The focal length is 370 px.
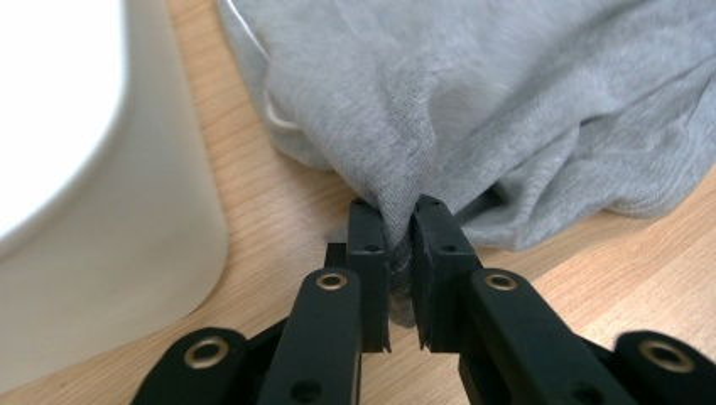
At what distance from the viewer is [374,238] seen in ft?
0.281

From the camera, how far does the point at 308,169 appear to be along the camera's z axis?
0.572 ft

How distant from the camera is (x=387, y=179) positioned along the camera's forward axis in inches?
3.75

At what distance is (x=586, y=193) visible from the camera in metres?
0.131

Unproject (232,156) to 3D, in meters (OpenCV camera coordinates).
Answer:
(-0.061, -0.023, 0.177)

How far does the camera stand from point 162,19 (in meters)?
0.200

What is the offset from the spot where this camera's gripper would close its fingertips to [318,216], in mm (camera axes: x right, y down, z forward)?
(-27, -1, 51)

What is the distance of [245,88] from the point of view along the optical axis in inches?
7.57

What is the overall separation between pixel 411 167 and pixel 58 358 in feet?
0.463

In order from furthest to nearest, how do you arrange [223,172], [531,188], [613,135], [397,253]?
[223,172] > [613,135] > [531,188] > [397,253]

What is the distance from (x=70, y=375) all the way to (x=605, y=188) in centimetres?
21.1

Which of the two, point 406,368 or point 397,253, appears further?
point 406,368

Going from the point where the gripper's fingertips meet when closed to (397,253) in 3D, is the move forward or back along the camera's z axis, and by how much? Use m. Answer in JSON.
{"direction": "back", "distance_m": 0.018}

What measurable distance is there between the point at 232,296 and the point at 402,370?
7.4 centimetres

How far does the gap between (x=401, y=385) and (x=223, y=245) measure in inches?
3.49

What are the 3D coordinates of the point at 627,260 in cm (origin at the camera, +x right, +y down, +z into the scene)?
(11.5, 2.5, 15.5)

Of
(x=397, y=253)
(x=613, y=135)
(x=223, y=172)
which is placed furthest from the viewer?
(x=223, y=172)

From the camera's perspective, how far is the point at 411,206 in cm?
9.6

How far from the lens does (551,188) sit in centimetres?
13.5

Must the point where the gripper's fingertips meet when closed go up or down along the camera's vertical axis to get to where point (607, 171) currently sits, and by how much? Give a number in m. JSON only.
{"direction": "up", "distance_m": 0.019}

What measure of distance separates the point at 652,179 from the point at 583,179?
29 mm

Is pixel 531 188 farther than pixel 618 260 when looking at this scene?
No

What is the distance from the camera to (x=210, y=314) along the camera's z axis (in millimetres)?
147

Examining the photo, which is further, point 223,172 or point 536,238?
point 223,172

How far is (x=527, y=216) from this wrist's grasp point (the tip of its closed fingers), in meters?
0.049

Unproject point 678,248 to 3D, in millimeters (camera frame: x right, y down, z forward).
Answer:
(138, 20, 157)
